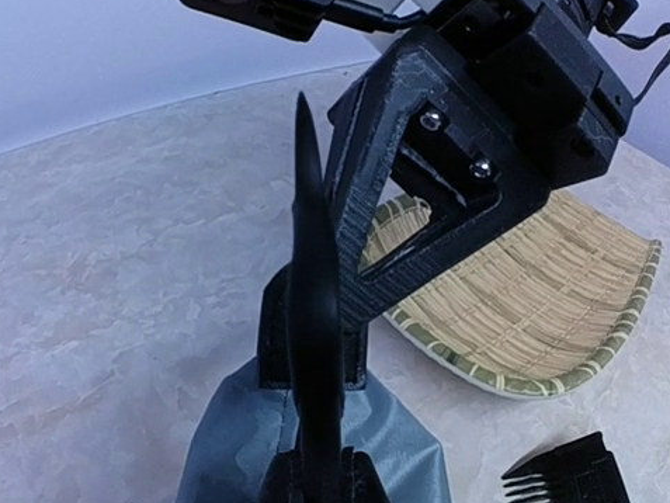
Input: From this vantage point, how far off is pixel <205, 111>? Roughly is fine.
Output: 0.49 m.
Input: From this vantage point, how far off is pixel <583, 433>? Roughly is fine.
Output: 0.23 m.
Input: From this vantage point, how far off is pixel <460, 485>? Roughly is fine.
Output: 0.21 m.
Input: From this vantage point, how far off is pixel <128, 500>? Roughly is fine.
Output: 0.19 m.
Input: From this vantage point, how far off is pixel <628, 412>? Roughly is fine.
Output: 0.24 m.
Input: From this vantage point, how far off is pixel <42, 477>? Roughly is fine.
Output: 0.19 m.
